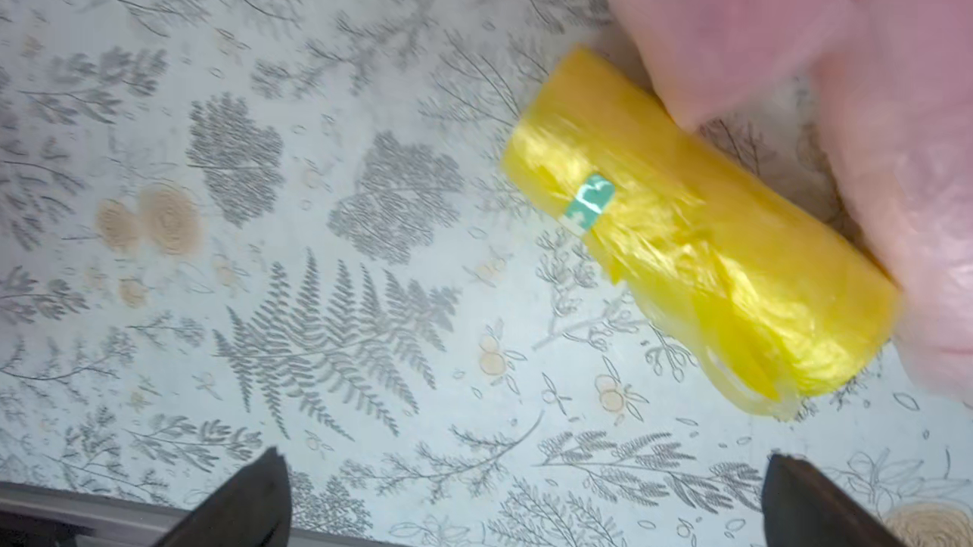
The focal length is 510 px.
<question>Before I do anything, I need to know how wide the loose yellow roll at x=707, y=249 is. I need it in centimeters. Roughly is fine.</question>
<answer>6 cm</answer>
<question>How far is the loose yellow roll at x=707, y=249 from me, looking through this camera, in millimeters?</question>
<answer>164 mm</answer>
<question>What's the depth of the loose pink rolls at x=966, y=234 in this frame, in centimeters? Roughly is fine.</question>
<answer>15 cm</answer>
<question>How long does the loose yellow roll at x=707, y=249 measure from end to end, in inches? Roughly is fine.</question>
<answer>5 in</answer>
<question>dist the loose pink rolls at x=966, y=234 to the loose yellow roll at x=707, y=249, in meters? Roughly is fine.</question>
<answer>0.07 m</answer>
